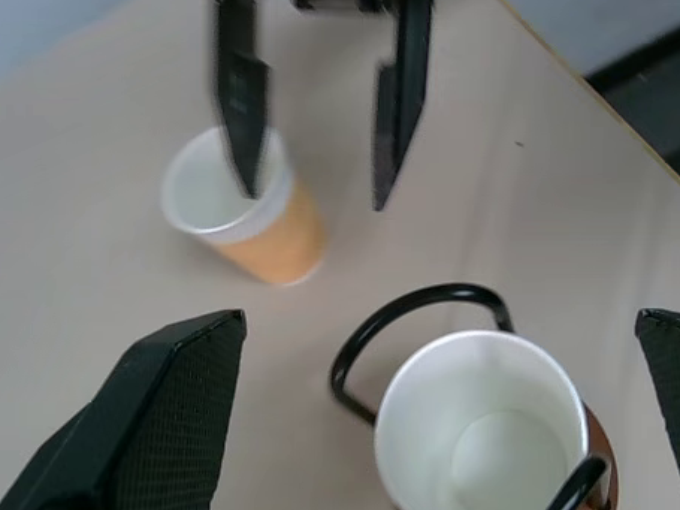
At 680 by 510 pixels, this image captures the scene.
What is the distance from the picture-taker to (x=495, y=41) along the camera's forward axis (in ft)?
1.29

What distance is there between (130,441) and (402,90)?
6.54 inches

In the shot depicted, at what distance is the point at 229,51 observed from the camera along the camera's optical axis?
0.22 m

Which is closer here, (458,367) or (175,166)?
(458,367)

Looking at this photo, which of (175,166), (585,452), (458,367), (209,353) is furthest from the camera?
(175,166)

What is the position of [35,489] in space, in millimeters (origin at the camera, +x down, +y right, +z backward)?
(24, -31, -60)

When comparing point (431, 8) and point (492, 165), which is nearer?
point (431, 8)

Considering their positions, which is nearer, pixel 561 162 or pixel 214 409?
pixel 214 409

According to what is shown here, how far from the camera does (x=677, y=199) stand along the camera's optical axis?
0.983 feet

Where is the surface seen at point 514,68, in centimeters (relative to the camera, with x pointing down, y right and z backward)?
(-12.0, 11.3, -37.8)

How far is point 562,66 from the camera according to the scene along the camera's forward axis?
0.37 m

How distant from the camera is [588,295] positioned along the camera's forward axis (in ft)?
0.97

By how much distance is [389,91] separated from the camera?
210 mm

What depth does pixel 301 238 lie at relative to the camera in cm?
33.9

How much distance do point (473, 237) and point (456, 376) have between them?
0.394 ft

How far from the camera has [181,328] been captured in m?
0.09

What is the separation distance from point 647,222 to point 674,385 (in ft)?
0.79

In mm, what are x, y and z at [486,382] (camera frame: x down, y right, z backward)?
(53, 61, -240)

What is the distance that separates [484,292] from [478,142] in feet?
0.60

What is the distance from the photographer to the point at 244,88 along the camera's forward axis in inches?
8.98

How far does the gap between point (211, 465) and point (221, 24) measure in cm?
18.2

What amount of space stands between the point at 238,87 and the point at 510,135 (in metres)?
0.19

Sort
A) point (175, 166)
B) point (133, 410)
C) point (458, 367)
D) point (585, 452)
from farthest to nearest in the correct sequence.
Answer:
1. point (175, 166)
2. point (458, 367)
3. point (585, 452)
4. point (133, 410)
